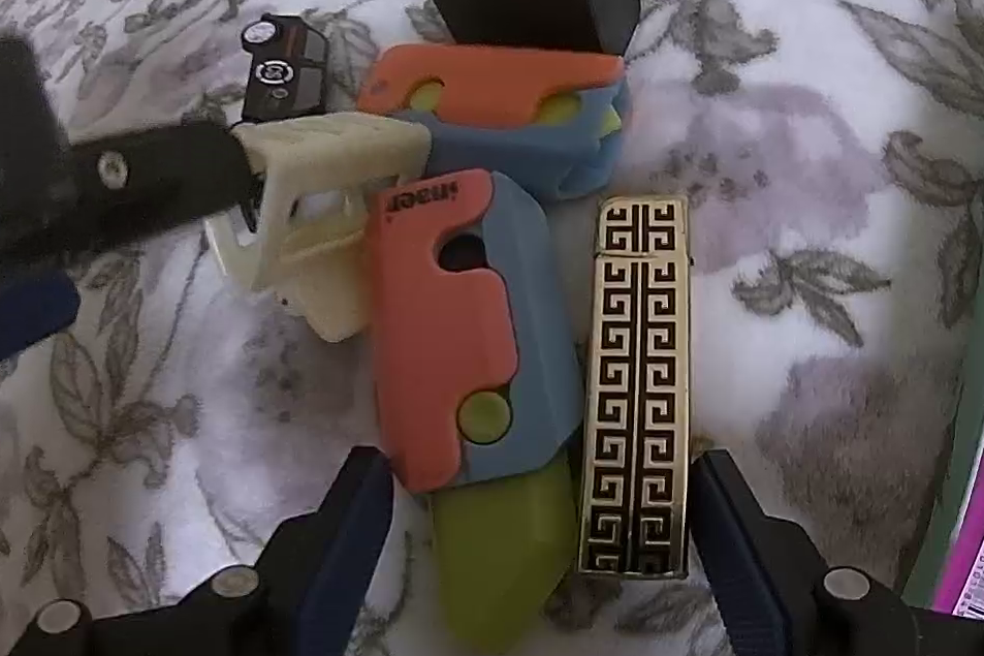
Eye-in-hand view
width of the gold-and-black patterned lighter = 19 millimeters
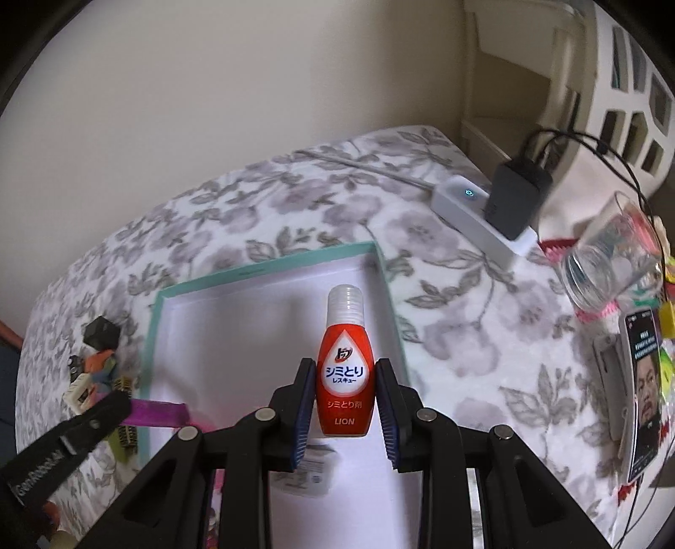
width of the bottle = 25 millimeters
